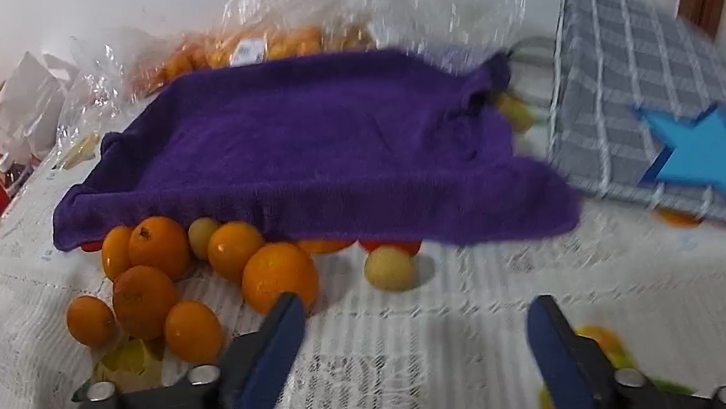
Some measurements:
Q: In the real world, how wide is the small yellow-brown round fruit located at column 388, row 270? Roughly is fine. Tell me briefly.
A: Maybe 0.03 meters.
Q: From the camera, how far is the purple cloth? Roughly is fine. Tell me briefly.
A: Estimated at 0.29 meters.
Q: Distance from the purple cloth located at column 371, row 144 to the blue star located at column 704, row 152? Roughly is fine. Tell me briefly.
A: The distance is about 0.27 meters.
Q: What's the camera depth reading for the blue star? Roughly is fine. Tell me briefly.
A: Looks like 0.24 meters.
